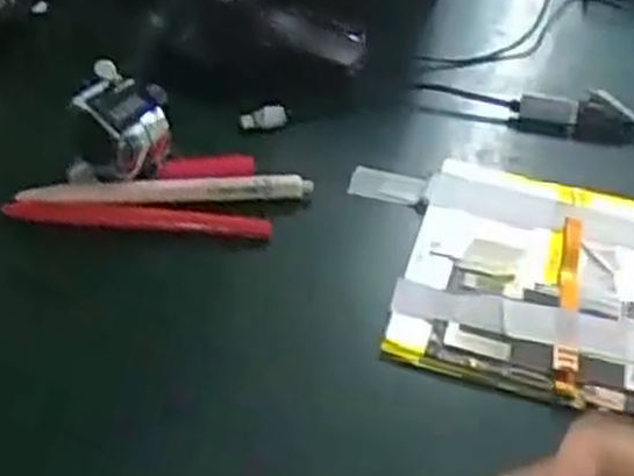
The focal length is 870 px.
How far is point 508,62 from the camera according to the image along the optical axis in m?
0.509

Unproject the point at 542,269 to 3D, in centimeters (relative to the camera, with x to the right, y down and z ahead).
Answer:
(10.0, 1.4, 38.9)

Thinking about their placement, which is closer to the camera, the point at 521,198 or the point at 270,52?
the point at 521,198

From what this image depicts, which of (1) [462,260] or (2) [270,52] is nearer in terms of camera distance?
(1) [462,260]

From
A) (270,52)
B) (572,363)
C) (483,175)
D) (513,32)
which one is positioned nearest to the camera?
(572,363)

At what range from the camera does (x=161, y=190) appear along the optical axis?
0.410m

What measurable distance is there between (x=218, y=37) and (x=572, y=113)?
202 millimetres

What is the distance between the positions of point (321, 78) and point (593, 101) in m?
0.144

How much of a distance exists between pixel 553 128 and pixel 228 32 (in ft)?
0.620

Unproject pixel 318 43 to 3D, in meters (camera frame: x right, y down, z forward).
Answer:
(0.001, -0.110, 0.492)

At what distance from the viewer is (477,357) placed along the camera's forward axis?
351mm

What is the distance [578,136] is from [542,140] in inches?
0.72

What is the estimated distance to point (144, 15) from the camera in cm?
52.2

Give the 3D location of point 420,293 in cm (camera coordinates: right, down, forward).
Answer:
(4.5, 2.4, 37.6)

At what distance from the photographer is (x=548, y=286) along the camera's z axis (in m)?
0.380

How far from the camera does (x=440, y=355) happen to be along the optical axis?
354 mm

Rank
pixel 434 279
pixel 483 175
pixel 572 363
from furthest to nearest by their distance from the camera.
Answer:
pixel 483 175
pixel 434 279
pixel 572 363

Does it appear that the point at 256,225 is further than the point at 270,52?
No

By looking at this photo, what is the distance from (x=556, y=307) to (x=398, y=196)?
0.098m

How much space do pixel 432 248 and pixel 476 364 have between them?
2.58 inches

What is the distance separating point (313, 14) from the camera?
489 mm

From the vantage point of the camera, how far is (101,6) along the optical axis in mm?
526

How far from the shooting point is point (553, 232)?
40.2cm
